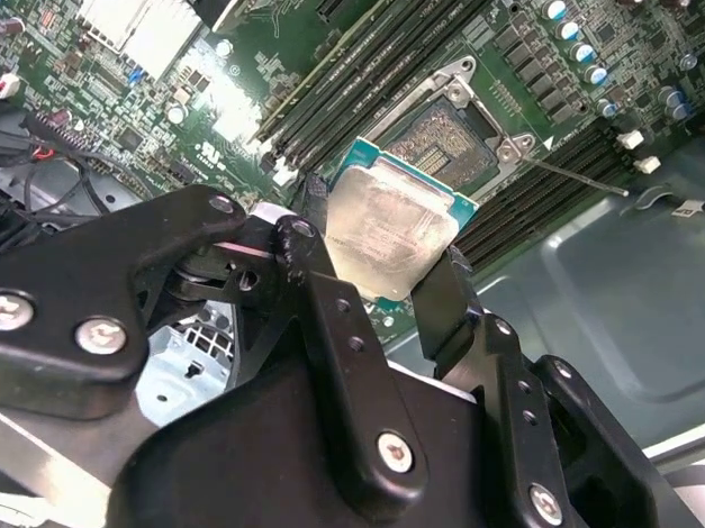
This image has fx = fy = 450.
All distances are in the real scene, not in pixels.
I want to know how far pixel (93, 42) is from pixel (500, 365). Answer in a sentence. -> Measured in 3D, the distance from pixel (93, 42) to pixel (500, 365) is 24.8 cm.
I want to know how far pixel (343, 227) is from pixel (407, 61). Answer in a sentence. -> Measured in 3D, the distance from pixel (343, 227) to pixel (407, 61) is 12.8 cm.
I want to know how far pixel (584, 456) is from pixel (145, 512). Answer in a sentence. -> Measured in 3D, the distance from pixel (584, 456) to pixel (145, 512) is 8.9 cm.
